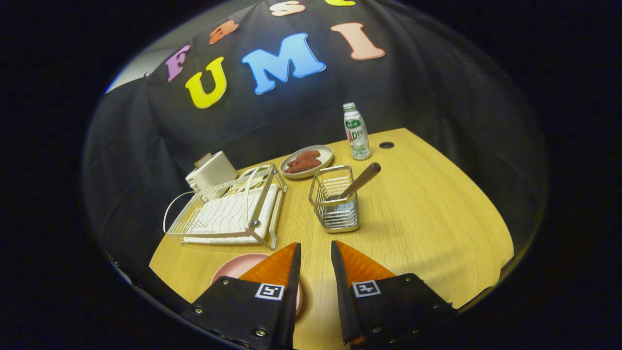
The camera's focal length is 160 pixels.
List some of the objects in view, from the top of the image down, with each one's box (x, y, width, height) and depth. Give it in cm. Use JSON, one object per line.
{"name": "white bottle", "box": [343, 103, 28, 57], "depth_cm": 42.5}
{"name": "white plate", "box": [279, 145, 54, 34], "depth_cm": 59.0}
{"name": "reddish brown food", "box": [283, 158, 38, 16], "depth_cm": 55.5}
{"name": "brown handled utensil", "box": [337, 162, 44, 37], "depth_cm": 16.7}
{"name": "white dish rack", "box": [163, 163, 124, 87], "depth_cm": 26.8}
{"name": "pink plate", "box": [211, 253, 91, 62], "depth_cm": 24.0}

